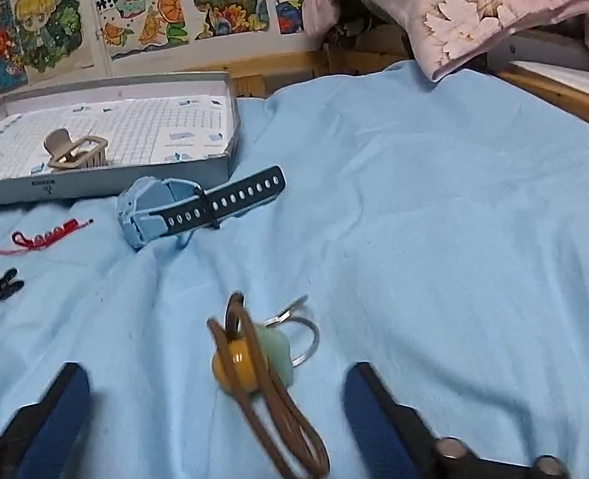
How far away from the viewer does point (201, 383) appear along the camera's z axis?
0.130 meters

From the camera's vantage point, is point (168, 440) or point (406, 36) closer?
point (168, 440)

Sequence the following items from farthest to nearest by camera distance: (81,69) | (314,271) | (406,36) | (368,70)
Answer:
(81,69), (368,70), (406,36), (314,271)

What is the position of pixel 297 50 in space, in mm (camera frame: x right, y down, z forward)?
(31, -592, 1122)

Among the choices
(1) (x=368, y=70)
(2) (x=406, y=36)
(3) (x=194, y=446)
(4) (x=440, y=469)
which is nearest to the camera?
(4) (x=440, y=469)

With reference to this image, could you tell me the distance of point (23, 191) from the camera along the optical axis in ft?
0.910

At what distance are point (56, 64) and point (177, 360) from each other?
1291mm

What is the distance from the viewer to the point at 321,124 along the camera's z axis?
0.347 m

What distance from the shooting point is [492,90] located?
1.078ft

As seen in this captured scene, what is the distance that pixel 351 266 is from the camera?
152mm

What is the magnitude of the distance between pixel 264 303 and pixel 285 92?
363 mm

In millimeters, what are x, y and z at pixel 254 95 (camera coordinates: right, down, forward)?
(-106, -436, 1120)

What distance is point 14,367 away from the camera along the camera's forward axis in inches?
5.32

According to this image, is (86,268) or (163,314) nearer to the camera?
(163,314)

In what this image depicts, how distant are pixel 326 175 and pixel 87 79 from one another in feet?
3.830

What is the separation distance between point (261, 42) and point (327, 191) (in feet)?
3.472

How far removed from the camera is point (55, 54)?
39.02 inches

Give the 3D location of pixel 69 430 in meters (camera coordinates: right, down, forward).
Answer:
(-0.059, 0.052, 0.082)

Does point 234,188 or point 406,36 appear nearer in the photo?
point 234,188

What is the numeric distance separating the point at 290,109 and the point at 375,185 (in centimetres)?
22.4

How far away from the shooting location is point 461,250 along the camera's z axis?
0.464 ft

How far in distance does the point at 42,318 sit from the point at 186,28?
3.708 feet

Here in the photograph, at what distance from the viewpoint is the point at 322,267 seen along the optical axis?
16.0cm
